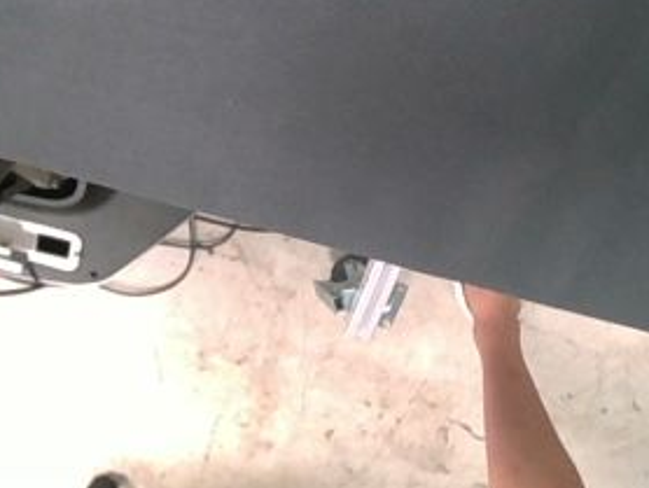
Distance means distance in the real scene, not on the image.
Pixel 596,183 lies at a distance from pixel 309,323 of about 1.411 meters.
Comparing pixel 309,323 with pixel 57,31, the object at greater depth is pixel 309,323.
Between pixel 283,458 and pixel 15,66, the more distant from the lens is pixel 283,458.
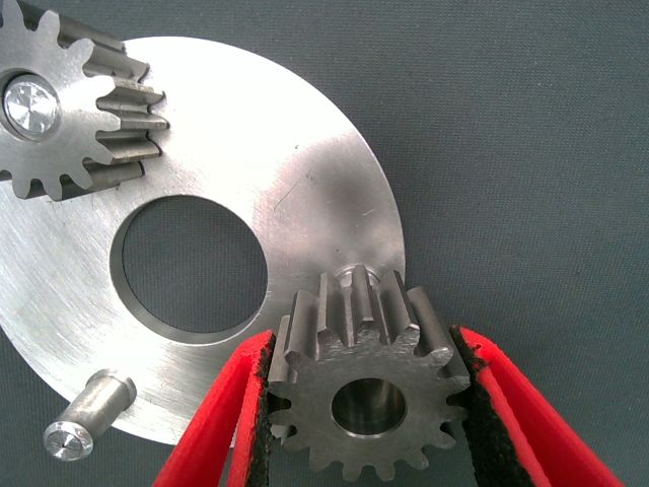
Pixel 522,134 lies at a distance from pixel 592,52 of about 0.029 meters.
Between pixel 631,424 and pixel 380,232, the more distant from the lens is pixel 631,424.
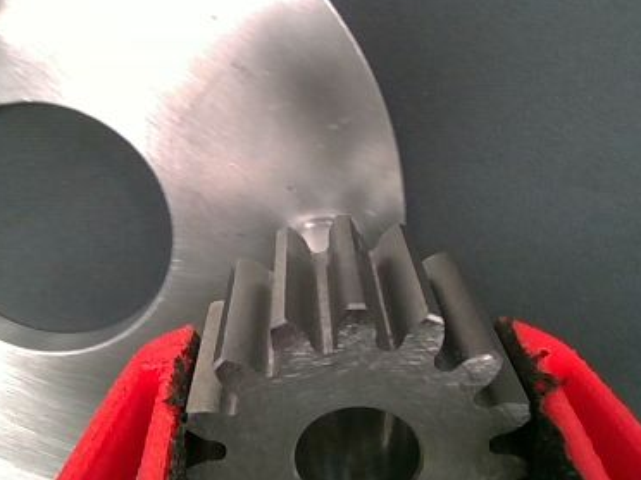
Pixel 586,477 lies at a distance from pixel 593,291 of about 0.078 meters.
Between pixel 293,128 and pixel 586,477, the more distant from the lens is pixel 293,128.
